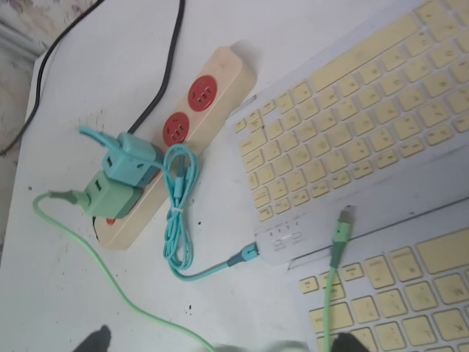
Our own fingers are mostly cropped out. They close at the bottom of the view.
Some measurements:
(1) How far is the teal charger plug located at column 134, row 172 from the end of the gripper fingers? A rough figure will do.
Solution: approximately 231mm
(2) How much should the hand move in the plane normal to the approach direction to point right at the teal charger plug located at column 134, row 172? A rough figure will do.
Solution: left: 84mm, down: 40mm
